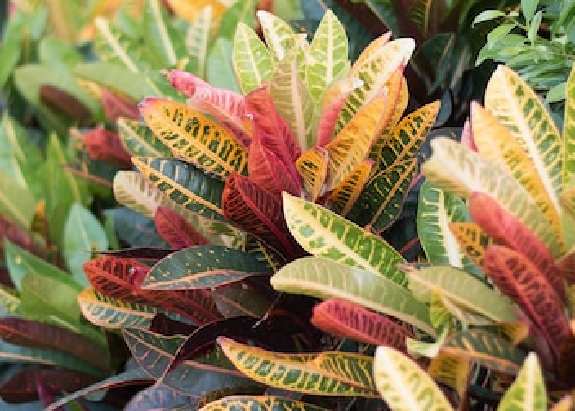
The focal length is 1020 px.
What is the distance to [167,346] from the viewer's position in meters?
1.69

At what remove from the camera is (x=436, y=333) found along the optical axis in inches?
54.0

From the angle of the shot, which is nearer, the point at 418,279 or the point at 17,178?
the point at 418,279

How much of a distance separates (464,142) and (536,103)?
0.12m

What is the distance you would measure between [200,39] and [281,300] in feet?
2.84

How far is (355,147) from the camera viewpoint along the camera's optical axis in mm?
1551

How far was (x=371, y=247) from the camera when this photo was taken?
1.48m

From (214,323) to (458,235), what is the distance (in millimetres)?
428

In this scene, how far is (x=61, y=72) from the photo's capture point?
2.57m

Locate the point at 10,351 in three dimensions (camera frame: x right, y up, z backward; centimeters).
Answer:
(-54, -29, -201)

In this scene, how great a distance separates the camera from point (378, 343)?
4.48 feet

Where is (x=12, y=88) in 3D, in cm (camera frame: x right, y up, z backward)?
(-76, 32, -285)

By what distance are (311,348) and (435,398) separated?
0.46 m

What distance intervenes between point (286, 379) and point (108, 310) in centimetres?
43

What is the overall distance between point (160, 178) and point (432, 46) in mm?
616

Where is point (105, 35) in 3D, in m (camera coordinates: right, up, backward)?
(-0.42, 0.40, -2.40)

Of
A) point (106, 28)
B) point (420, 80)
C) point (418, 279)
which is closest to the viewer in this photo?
point (418, 279)

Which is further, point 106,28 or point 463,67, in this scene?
point 106,28

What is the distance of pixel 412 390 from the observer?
121 centimetres

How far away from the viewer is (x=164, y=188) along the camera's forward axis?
1623 millimetres

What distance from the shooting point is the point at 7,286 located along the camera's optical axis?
7.38ft

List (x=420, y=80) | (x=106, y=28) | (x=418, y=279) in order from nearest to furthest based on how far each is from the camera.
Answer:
1. (x=418, y=279)
2. (x=420, y=80)
3. (x=106, y=28)

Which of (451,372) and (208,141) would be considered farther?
(208,141)
